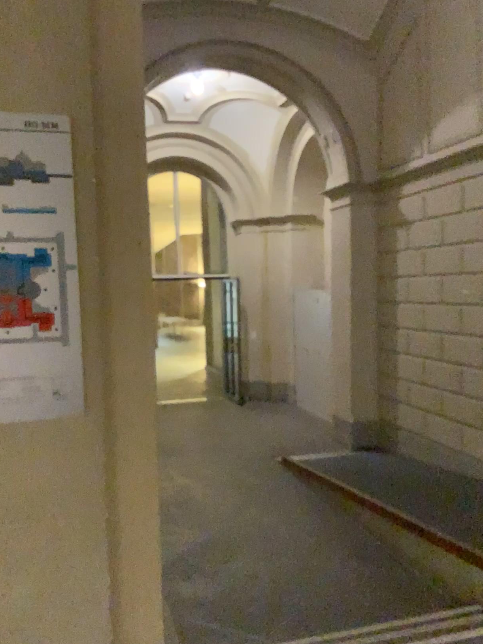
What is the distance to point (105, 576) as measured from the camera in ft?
6.65

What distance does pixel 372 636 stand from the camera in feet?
9.84

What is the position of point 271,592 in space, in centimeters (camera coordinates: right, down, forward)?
(19, 174, 408)

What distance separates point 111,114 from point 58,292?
620mm

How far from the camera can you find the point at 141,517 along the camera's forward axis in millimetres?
2178

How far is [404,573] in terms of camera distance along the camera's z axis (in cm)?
421

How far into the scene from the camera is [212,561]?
15.2ft

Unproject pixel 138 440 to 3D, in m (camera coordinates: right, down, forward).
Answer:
(-0.35, 0.40, 2.16)

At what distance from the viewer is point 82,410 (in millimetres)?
1967

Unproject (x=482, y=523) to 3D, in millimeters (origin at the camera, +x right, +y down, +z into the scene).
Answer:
(1646, 1379, 4314)

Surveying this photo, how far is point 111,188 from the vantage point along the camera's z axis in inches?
83.2

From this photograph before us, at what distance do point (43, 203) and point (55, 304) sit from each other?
0.30m

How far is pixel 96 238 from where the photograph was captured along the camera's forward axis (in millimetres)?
2050

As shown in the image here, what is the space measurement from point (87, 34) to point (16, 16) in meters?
0.21

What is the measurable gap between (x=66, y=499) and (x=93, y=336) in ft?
1.67

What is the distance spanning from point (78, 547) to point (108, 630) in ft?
1.00

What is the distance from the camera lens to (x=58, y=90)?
1.92 metres
